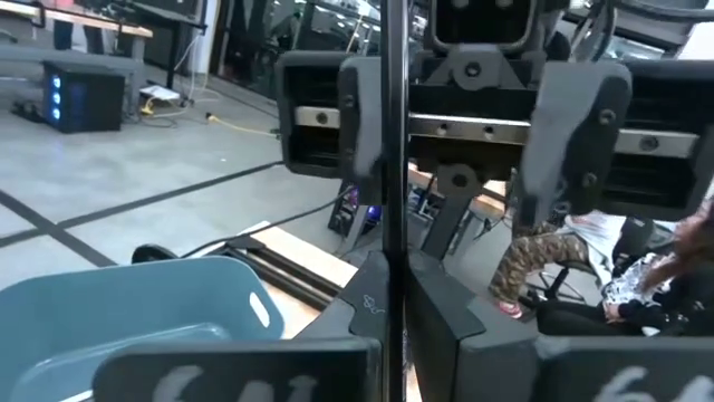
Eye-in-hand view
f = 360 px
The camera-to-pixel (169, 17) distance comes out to 3420 millimeters.
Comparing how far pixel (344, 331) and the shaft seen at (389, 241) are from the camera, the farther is the shaft seen at (389, 241).
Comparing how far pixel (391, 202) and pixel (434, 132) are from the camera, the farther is pixel (434, 132).
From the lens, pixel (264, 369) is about 35 millimeters away.
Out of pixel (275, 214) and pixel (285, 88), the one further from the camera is pixel (275, 214).
